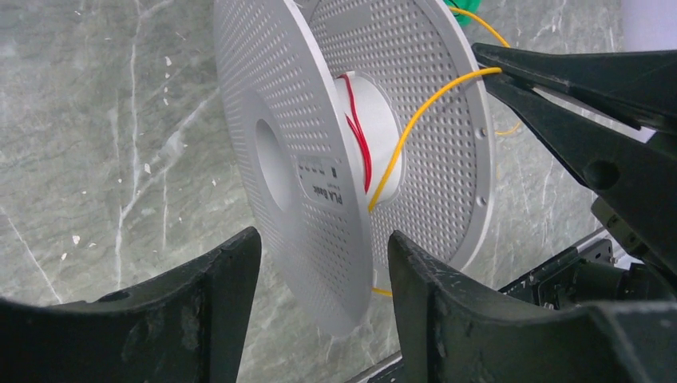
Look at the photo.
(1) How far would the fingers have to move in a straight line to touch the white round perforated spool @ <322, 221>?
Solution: ~0.6 centimeters
